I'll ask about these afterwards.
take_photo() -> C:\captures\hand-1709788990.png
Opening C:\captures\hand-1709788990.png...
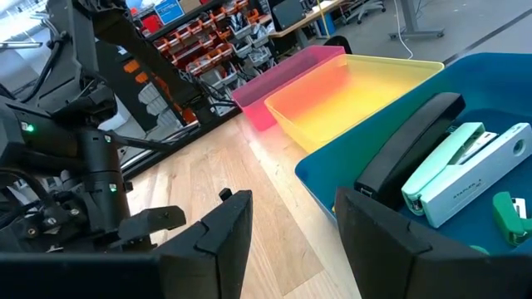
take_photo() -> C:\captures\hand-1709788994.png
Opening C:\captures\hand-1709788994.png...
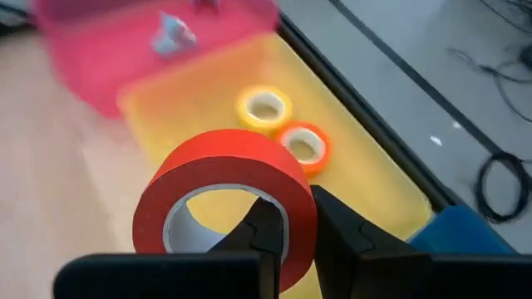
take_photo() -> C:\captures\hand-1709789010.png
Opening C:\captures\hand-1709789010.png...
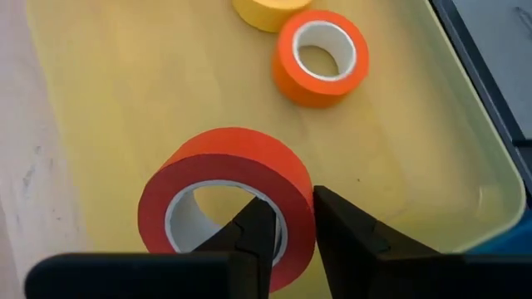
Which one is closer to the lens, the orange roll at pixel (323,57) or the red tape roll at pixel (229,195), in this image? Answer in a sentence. In the comparison between the orange roll at pixel (323,57) and the red tape roll at pixel (229,195), the closer to the camera is the red tape roll.
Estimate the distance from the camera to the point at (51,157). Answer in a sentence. The range from the camera to the point at (51,157) is 159 mm.
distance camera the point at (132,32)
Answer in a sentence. Measured from the camera, the point at (132,32) is 183 mm away.
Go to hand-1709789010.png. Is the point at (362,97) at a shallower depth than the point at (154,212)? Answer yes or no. No.
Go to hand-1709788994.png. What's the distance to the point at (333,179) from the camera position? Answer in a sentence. From the lens, the point at (333,179) is about 305 mm away.
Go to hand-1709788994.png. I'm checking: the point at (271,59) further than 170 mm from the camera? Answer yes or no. Yes.
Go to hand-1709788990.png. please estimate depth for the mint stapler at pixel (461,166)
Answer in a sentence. From the look of it, the mint stapler at pixel (461,166) is 234 mm from the camera.
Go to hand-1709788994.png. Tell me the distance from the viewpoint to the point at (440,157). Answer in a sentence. The z-distance from the camera to the point at (440,157) is 1289 mm.
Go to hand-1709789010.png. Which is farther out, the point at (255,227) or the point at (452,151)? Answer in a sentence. Ranking the point at (255,227) and the point at (452,151) by depth, the farther comes out as the point at (452,151).
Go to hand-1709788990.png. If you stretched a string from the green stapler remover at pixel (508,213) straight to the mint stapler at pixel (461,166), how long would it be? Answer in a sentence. The vector from the green stapler remover at pixel (508,213) to the mint stapler at pixel (461,166) has a length of 50 mm.
